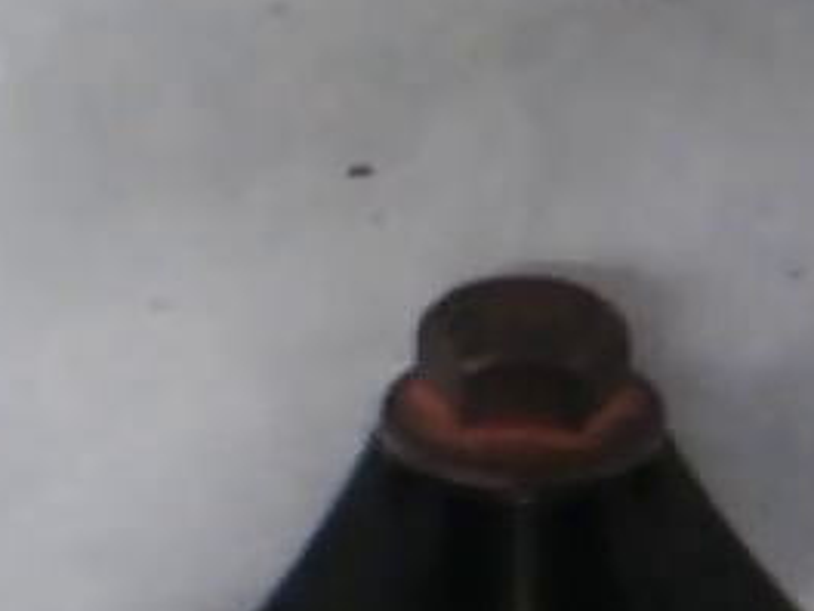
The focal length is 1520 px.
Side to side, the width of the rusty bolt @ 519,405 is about 1.8 cm.
